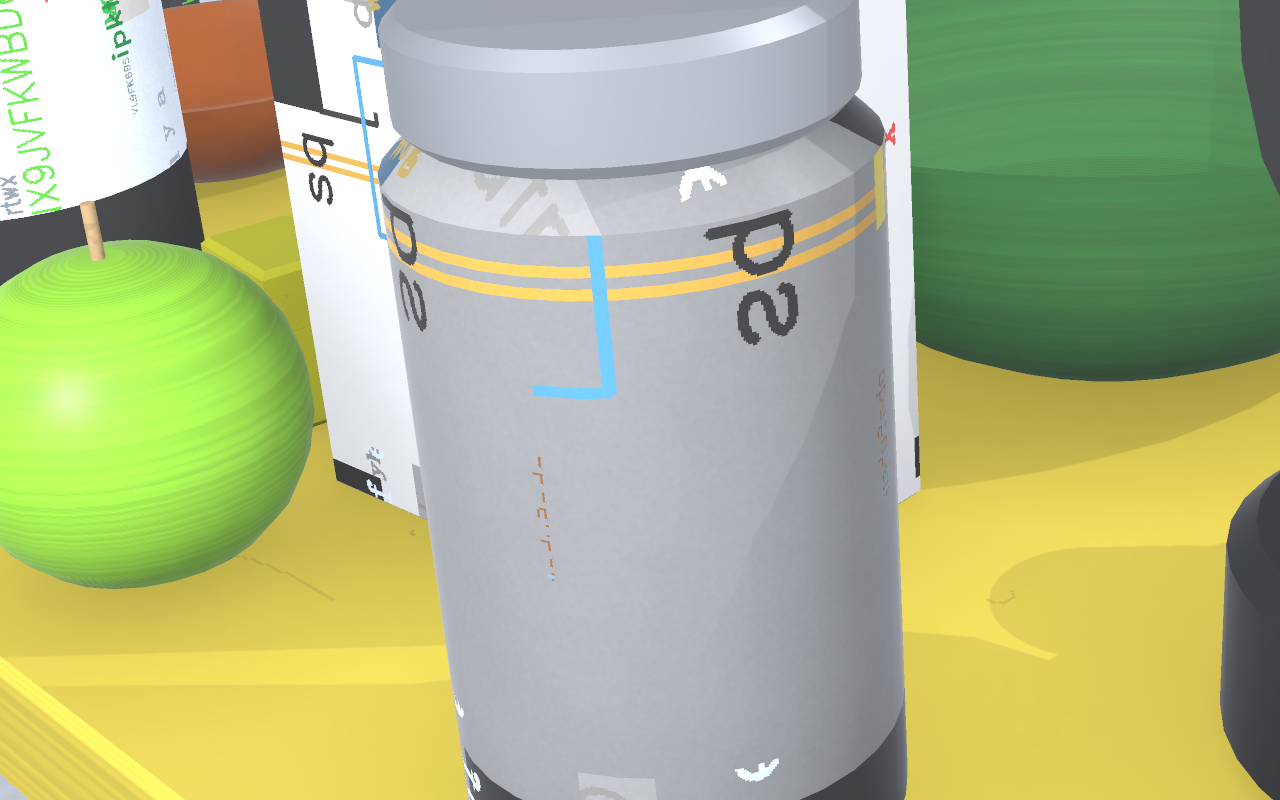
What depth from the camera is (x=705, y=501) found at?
24.5 cm

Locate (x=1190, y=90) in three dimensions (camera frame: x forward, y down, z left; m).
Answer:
(0.498, -0.074, -0.132)

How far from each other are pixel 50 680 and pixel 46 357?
55 millimetres

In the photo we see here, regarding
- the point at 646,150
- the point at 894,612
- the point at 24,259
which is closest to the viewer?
the point at 646,150

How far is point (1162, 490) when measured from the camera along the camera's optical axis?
0.377 meters

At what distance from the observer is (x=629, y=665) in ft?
0.835

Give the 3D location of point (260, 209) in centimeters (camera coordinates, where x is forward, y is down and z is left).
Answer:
(56.1, -5.2, 10.3)

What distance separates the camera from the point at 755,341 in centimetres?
23.9

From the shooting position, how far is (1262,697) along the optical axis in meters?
0.283

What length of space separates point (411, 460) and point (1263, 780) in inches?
6.57

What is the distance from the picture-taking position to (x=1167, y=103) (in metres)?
0.500

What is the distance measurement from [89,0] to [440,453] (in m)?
0.223

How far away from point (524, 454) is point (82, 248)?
0.154 metres

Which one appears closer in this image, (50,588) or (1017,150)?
(50,588)

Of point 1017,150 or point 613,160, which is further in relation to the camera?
point 1017,150

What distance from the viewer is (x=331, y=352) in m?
0.391

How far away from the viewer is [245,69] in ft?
2.124
